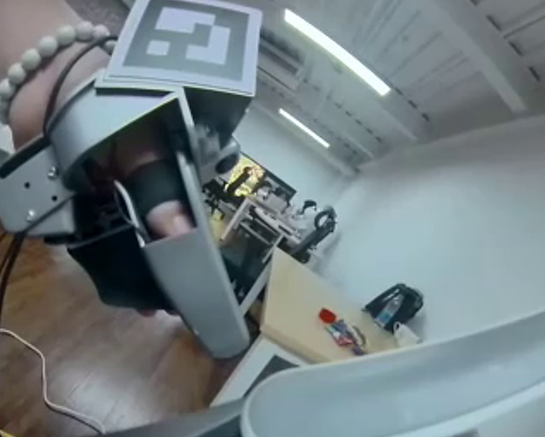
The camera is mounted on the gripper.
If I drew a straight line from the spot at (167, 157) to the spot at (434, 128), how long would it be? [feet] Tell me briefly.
Straight line: 12.5 ft.
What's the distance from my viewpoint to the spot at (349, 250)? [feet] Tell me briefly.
11.0 ft.
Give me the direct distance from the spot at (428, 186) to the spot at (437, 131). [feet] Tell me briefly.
approx 3.1 ft
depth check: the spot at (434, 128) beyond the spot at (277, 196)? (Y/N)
N
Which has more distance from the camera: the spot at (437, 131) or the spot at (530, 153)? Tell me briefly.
The spot at (437, 131), by depth.
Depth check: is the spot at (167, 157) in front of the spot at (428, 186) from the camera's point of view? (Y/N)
Y
